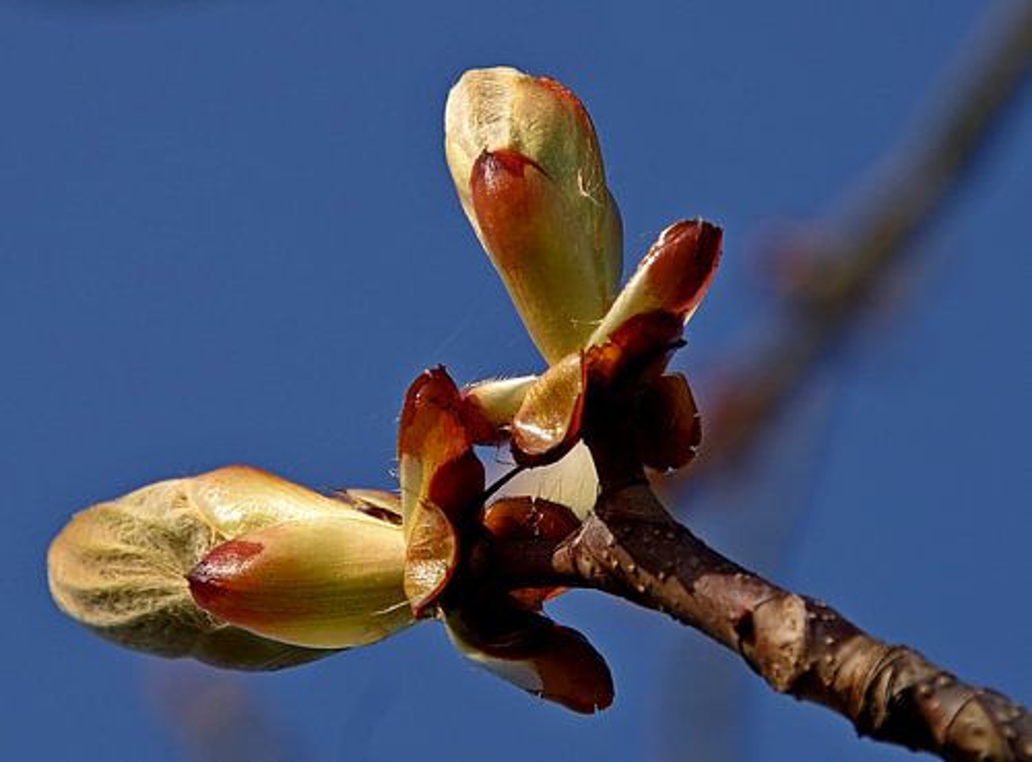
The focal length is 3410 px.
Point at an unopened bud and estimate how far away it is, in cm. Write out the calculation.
Position in the image: (164, 550)
Opposite edges: (52, 591), (395, 525)
Apparent size = √((395 − 52)² + (591 − 525)²) = 349 px
Physical size ≈ 2.5 cm
Distance from the camera = focal length × physical size ÷ apparent size = 3410 × 2.5 ÷ 349 = 24.4 cm
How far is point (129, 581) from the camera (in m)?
0.245
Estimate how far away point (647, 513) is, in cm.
22.5
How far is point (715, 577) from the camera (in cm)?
21.5
